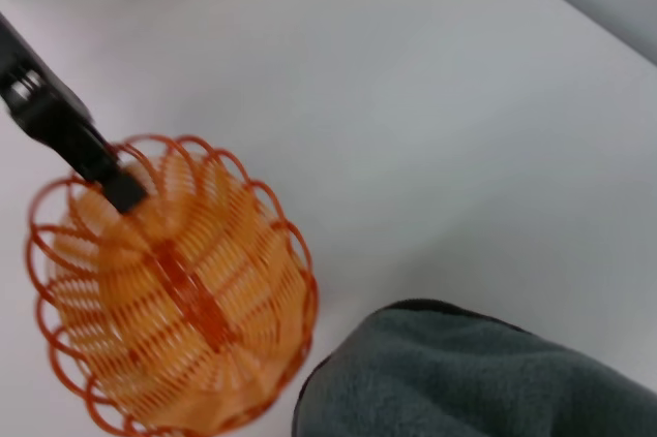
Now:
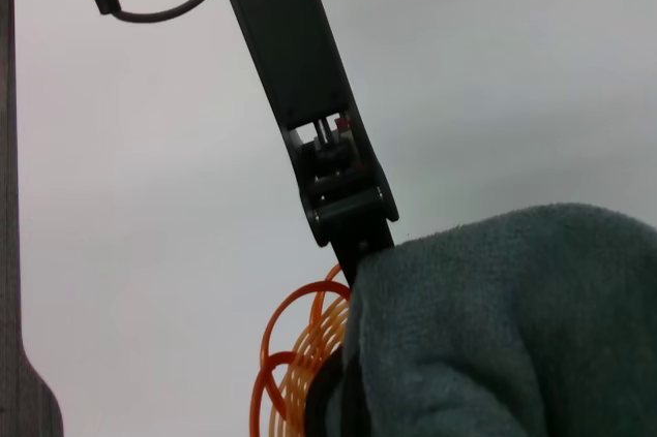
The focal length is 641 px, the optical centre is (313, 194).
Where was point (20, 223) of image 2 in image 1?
out of view
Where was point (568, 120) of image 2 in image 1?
[277, 38]
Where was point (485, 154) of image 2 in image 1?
[228, 80]
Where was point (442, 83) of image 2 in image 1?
[184, 41]
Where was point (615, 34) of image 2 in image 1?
out of view
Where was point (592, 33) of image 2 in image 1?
out of view
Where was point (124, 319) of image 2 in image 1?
out of view
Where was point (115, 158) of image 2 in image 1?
out of view
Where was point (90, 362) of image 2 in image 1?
out of view
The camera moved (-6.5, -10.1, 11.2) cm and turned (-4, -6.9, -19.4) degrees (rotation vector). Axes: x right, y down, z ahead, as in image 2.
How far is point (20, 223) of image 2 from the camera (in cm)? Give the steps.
Match in image 1: out of view, so can't triangulate
Depth: about 38.6 cm
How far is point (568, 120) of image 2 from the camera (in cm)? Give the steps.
Match in image 1: (277, 38)
Lens distortion: small
Corrected for the turn = (277, 38) rotated by (4, 6.9, 19.4) degrees = (416, -1)
Disparity in x = 416 - 568 = -152 px
Pixels from centre = 416 - 313 = 103 px
Depth = (focal length * move right - pixels from centre * move ahead) / disparity = (641 * (-6.5) - 103 * 11.2) / (-152) = (-4166.5 - 1153.6) / (-152) = -5320.1 / (-152) = 35.0 cm
